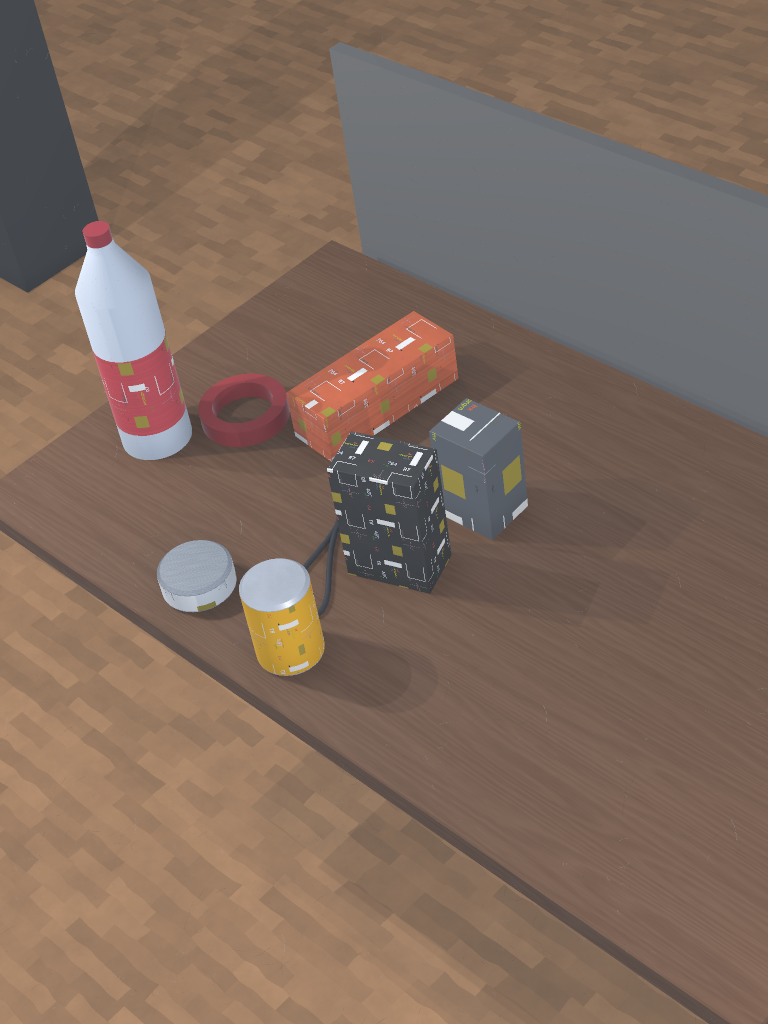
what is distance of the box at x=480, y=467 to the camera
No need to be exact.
Approximately 1.8 metres.
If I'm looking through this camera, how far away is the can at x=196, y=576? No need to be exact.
I'd say 1.8 metres.
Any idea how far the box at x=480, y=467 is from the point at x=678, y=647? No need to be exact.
Around 0.3 metres, point to point.
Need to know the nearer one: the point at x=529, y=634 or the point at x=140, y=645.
The point at x=529, y=634, I think.
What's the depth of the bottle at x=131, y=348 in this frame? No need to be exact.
1.9 metres, roughly.
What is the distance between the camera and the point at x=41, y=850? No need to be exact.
Somewhere near 2.4 metres.
